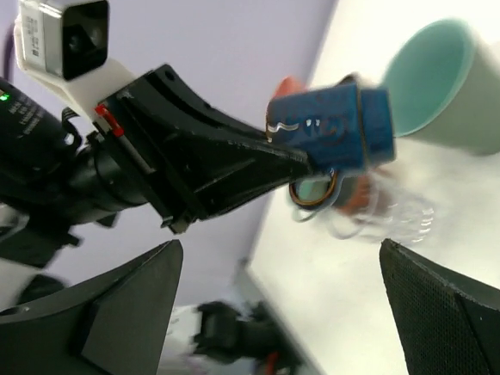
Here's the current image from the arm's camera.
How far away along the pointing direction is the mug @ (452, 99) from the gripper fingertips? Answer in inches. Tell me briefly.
5.5 inches from the fingertips.
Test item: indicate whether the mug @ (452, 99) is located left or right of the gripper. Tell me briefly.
The answer is right.
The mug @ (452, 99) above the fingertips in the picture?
Yes.
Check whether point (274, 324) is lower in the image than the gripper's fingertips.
Yes.
